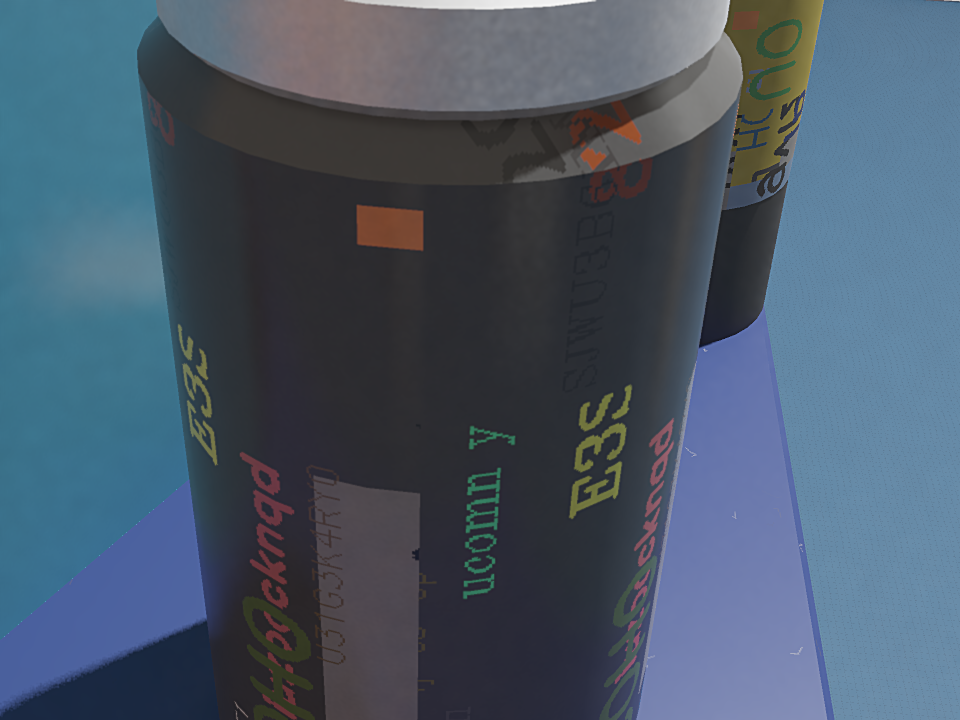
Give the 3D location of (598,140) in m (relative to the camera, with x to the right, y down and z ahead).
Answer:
(0.013, -0.024, 0.140)

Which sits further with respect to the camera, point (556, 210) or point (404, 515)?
point (404, 515)

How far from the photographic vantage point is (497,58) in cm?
13.1

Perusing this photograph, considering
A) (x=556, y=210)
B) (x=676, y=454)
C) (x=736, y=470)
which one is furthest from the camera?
(x=736, y=470)

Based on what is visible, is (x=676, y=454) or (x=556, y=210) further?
(x=676, y=454)

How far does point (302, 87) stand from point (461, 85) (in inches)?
0.67

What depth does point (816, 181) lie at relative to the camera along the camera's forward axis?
211.8 cm

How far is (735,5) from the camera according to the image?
283 mm

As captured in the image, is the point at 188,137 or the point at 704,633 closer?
the point at 188,137

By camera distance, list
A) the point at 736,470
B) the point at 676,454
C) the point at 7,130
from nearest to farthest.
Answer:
the point at 676,454, the point at 7,130, the point at 736,470

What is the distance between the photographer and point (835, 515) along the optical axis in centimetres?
145.6

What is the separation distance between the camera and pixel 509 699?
18.7 cm

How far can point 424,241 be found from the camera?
0.140 metres

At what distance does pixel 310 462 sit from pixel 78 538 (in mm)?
116

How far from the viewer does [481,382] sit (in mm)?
151

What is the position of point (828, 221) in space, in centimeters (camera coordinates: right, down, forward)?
(54.3, -21.6, 201.0)

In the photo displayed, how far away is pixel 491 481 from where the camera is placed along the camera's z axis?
6.34 inches

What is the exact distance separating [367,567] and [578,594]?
1.22 inches

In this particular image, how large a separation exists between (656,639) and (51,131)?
0.481ft

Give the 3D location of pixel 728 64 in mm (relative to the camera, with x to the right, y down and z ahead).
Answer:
(31, -37, 160)

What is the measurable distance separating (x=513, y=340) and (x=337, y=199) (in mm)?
26

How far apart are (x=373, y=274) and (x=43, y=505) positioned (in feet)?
0.429

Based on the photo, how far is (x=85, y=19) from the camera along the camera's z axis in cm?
21.6
